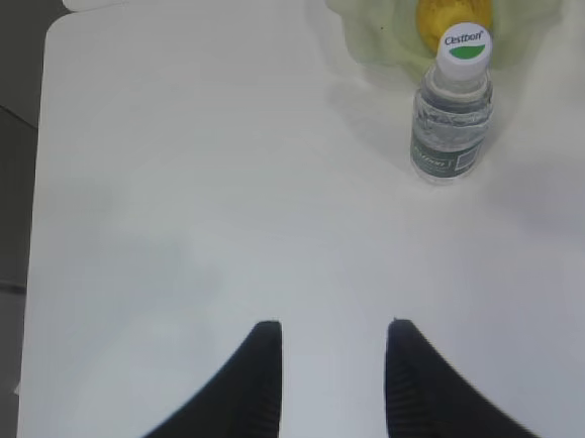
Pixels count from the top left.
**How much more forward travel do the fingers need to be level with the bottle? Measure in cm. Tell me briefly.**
Close to 25 centimetres.

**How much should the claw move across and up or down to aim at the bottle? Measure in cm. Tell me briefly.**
9 centimetres right and 2 centimetres up, then it's aligned.

